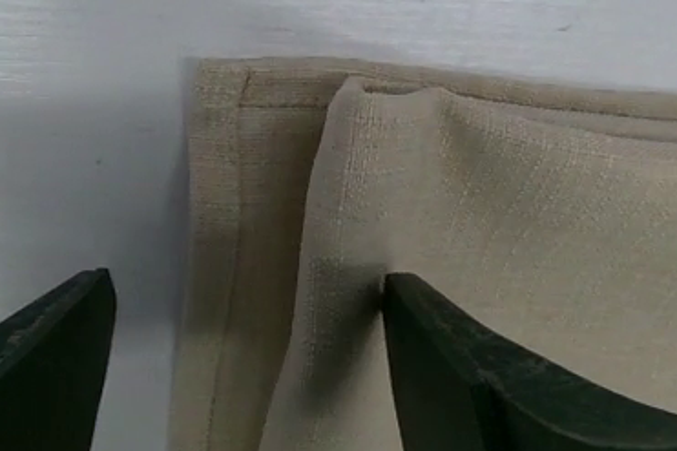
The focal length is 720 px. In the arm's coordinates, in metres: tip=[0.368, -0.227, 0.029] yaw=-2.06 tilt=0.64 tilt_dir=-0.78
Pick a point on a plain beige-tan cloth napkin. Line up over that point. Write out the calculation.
Plain beige-tan cloth napkin: pixel (657, 241)
Spot straight below the gripper: (236, 260)
Error right in the image ~ 0.104 m
Error up in the image ~ 0.000 m
Image right, in the arm's axes = (cos(yaw), sin(yaw)) = (cos(-2.06), sin(-2.06)) = (-0.470, -0.883)
Image up, in the arm's axes = (-sin(yaw), cos(yaw)) = (0.883, -0.470)
Move = error right * image right + error up * image up = 0.104 * (-0.470, -0.883) + 0.000 * (0.883, -0.470) = (-0.049, -0.092) m
Target = tip + move = (0.368, -0.227) + (-0.049, -0.092) = (0.319, -0.319) m
Distance to move = sqrt((-0.049)**2 + (-0.092)**2) = 0.104 m
Already lined up (within 0.02 m)? 0.104 >= 0.02, so no
